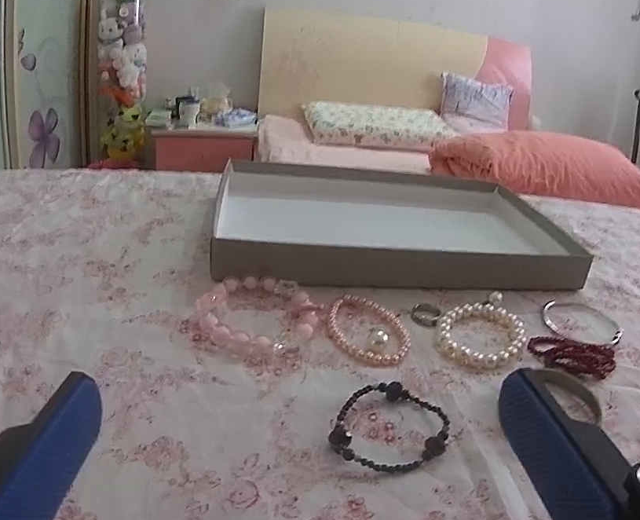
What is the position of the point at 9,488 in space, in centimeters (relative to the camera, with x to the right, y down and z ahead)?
(-5.1, 3.9, 6.1)

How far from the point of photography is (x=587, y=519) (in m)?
0.066

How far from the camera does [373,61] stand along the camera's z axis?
2250 millimetres

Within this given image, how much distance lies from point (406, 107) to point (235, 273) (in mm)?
2233

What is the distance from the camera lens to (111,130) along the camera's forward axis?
80.49 inches

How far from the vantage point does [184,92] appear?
2.226 meters

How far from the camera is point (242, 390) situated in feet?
0.818

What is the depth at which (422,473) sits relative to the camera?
0.688ft

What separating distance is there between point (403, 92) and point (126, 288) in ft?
7.432

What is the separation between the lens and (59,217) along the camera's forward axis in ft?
1.358

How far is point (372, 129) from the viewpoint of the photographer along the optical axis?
1.961 metres

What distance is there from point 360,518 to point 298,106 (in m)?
2.267

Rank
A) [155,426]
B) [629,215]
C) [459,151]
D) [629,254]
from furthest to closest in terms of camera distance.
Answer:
[459,151], [629,215], [629,254], [155,426]

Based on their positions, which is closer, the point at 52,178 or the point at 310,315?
the point at 310,315

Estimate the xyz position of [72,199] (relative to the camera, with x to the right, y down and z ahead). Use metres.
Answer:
(-0.262, -0.063, 0.463)

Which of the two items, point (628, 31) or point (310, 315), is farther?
point (628, 31)

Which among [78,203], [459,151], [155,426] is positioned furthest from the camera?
[459,151]

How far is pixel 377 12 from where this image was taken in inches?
86.76

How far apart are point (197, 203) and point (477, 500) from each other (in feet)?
1.271

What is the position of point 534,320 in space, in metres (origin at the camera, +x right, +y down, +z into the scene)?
(0.165, 0.047, 0.344)

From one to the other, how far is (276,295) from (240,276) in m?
0.031

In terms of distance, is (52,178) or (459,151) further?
(459,151)

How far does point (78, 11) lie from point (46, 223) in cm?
202.1
